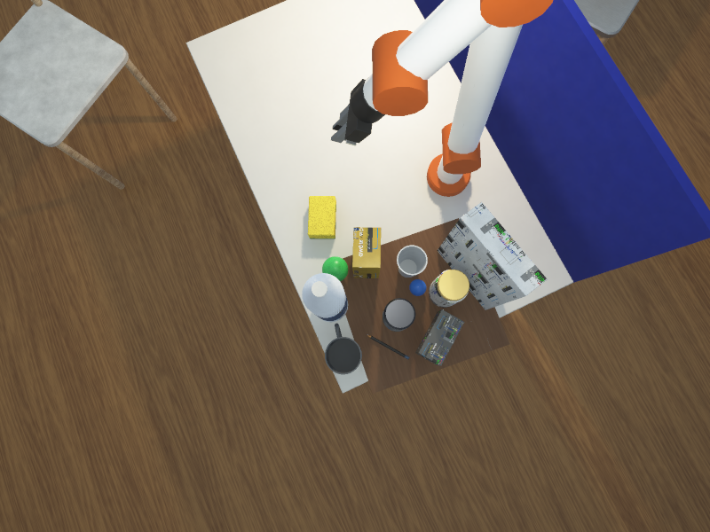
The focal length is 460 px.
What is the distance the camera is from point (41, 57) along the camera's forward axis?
1616mm

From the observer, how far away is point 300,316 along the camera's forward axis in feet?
6.20

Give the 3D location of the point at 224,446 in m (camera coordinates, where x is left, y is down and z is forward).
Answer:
(0.515, 0.710, 1.802)

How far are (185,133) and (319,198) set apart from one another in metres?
1.16

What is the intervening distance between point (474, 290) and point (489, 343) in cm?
14.2

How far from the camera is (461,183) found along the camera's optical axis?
3.937ft

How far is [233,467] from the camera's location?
5.861 feet

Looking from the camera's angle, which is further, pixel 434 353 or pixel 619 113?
pixel 434 353

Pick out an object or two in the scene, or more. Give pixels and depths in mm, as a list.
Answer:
- ball (335, 267): 1133 mm
- cup (411, 261): 1195 mm
- box (439, 337): 1088 mm
- bottle (325, 297): 900 mm

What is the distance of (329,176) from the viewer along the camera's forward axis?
4.095 feet

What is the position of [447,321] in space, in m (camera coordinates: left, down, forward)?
(-0.222, 0.133, 1.095)

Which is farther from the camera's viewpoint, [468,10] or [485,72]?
[485,72]

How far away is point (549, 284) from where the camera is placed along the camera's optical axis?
1182 mm

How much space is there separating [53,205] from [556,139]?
2014 millimetres

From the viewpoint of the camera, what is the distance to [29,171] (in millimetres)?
2033

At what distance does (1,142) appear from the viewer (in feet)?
6.76

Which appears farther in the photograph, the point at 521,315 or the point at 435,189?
the point at 521,315

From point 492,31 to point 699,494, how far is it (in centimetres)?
196.6
